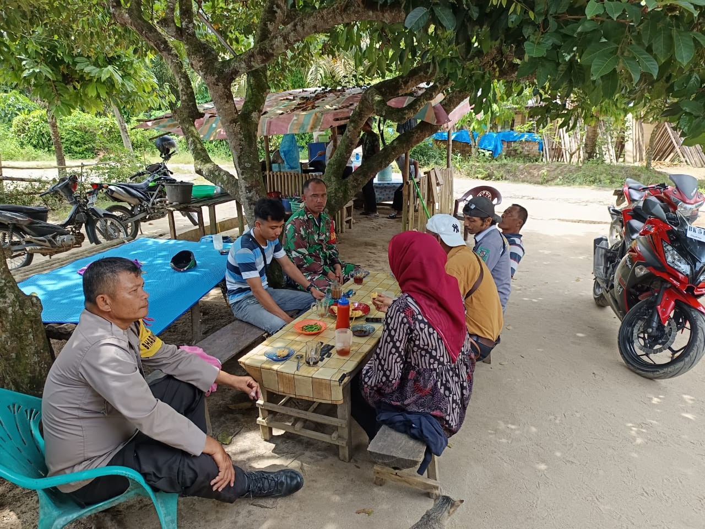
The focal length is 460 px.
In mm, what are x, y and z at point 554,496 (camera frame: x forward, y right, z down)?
(2621, 1161, 1332)

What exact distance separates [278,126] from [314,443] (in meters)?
5.63

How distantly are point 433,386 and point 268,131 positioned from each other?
618cm

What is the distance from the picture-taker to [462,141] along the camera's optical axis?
19953 millimetres

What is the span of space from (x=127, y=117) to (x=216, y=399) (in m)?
23.5

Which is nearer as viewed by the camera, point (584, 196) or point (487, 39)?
point (487, 39)

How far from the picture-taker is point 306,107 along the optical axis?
7613 millimetres

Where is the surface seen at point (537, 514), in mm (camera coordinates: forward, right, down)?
(2496, 1012, 1367)

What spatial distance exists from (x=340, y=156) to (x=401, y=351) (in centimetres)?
304

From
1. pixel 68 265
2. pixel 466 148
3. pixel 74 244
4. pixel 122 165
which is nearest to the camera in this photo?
pixel 68 265

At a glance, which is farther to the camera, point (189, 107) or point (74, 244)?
point (74, 244)

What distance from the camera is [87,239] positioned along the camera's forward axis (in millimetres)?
8453

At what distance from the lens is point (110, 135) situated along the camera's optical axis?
17.8 metres

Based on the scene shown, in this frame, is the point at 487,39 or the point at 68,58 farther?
the point at 68,58

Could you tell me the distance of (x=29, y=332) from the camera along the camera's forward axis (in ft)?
8.23

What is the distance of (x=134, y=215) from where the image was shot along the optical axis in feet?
26.5

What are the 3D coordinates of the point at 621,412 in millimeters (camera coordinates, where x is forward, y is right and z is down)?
(3406, 2006, 1102)

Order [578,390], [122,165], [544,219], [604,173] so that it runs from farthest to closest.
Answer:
[604,173] → [122,165] → [544,219] → [578,390]

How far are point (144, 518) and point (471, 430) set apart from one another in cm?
210

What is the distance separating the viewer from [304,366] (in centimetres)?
266

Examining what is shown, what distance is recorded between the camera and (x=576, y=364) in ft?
13.5

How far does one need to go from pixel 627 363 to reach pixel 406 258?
8.86 ft

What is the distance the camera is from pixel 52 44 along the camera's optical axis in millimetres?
5484
